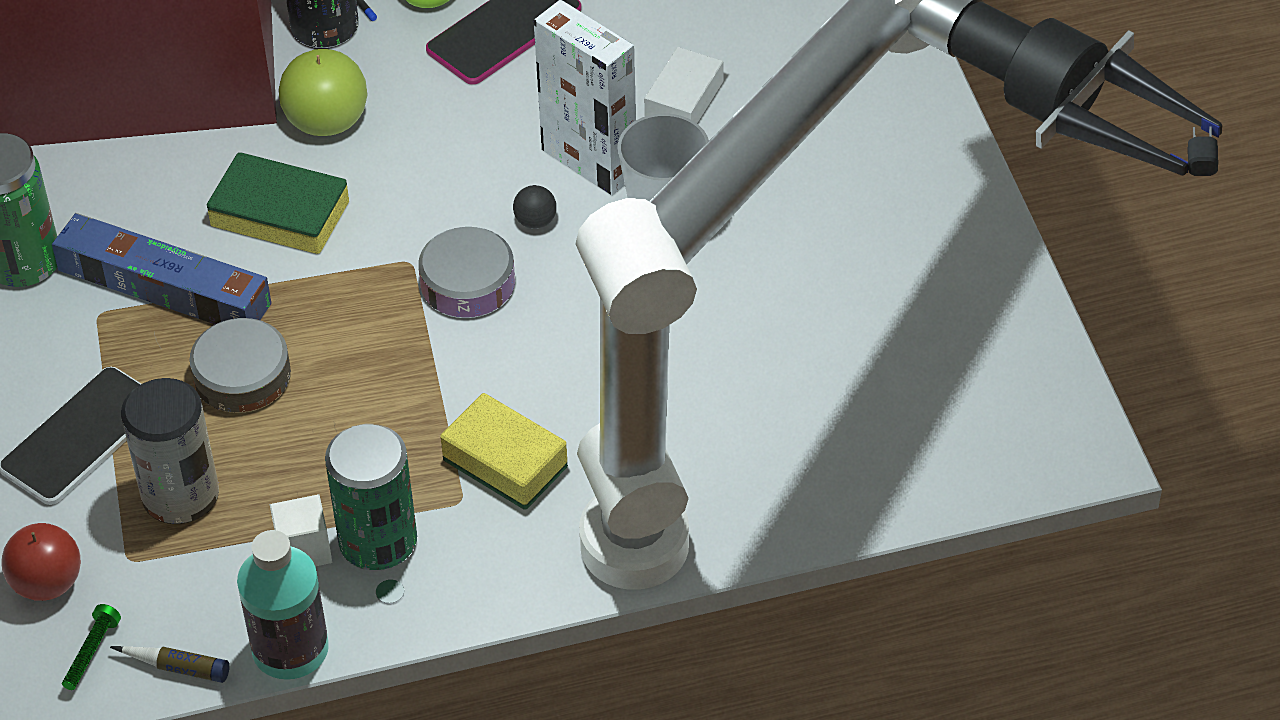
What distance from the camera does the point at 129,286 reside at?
105.96 inches

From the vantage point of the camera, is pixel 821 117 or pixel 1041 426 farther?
pixel 1041 426

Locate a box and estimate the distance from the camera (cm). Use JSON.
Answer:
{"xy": [159, 272], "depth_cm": 266.9}

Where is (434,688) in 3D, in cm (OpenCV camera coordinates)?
(-22.8, 36.4, 334.0)

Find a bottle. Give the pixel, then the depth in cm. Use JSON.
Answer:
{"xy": [282, 608], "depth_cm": 236.3}

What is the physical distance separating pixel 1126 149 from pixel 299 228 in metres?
0.764

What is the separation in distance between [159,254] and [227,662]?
1.414 ft

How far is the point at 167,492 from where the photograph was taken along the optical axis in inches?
98.45

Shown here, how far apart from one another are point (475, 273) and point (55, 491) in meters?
0.413

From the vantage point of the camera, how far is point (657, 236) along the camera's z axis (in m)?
2.223

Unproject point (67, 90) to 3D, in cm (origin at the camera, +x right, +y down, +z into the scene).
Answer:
(-52.7, -24.8, 277.3)

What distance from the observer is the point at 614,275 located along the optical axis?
2207 millimetres

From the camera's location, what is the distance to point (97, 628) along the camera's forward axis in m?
2.453

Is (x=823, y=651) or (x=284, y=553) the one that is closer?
(x=284, y=553)

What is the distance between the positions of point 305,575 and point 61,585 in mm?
230

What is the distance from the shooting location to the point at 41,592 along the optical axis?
96.88 inches

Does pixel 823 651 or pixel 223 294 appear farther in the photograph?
pixel 823 651

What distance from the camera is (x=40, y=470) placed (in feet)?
8.427

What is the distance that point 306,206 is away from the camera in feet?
8.949
